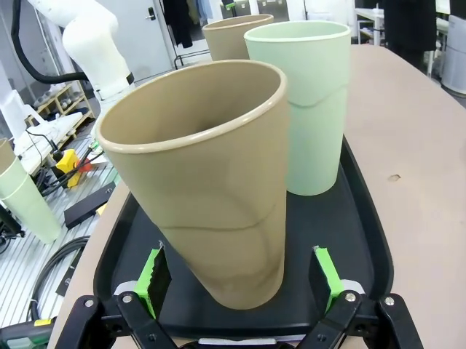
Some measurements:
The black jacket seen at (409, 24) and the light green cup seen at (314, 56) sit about 76.2 in from each other.
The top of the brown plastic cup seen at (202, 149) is 6.2 in above the table.
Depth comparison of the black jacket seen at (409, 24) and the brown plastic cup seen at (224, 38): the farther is the black jacket.
